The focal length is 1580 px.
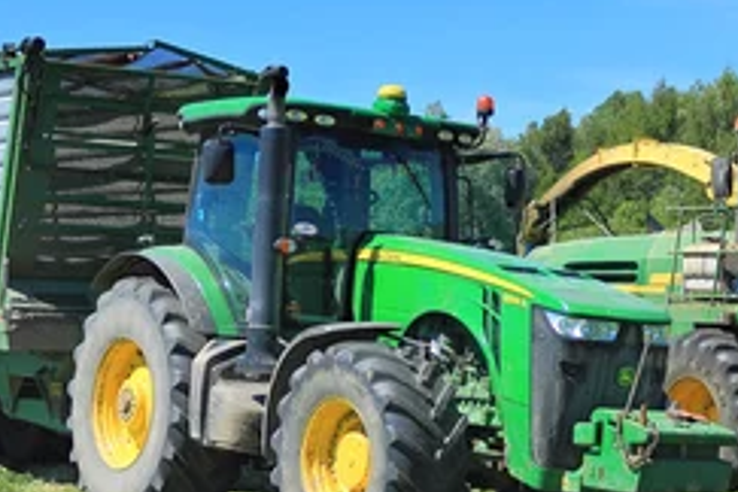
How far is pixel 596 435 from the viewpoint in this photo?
23.7 ft

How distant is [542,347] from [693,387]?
392cm

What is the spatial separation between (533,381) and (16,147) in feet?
15.9

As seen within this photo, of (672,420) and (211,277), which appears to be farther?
(211,277)

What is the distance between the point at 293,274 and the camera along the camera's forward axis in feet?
29.0

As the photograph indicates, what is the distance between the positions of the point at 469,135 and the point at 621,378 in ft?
7.71

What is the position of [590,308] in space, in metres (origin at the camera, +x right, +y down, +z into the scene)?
(1.04, 0.29, 7.38)

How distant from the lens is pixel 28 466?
1294cm

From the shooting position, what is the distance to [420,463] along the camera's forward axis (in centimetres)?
731

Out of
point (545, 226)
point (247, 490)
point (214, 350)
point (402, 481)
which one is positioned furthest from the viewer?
point (545, 226)

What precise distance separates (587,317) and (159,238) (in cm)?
491

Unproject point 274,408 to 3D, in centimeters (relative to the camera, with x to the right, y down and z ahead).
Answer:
(-49, 85, 832)

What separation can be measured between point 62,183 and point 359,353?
403 cm

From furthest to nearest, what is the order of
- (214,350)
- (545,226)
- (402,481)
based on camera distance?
(545,226), (214,350), (402,481)

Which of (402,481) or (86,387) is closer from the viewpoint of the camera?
(402,481)

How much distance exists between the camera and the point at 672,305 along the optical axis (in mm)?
11768

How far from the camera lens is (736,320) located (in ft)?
36.8

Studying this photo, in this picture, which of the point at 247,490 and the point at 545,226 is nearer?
the point at 247,490

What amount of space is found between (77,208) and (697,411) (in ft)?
14.9

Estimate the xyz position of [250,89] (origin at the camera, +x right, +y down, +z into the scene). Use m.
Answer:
(-0.83, -1.10, 11.38)

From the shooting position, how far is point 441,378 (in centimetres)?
775

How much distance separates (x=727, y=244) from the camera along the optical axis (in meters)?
11.9

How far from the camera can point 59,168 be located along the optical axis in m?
11.1
